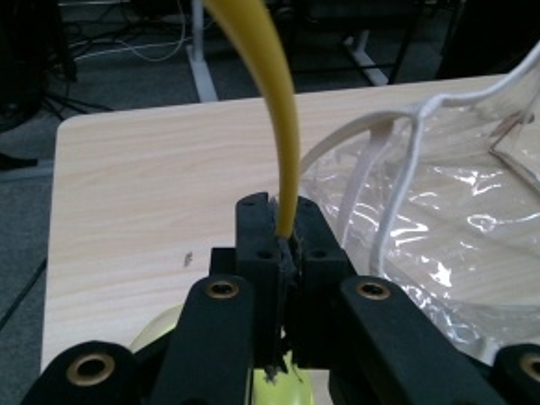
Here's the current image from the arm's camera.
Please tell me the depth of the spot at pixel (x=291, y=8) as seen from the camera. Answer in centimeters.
134.0
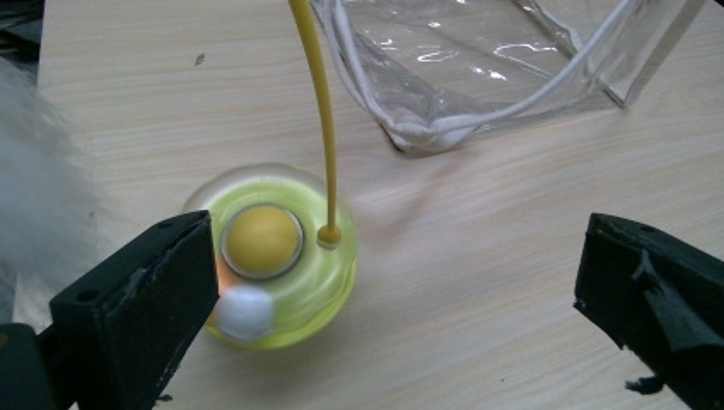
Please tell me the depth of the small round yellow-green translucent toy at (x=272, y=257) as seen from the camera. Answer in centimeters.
16.4
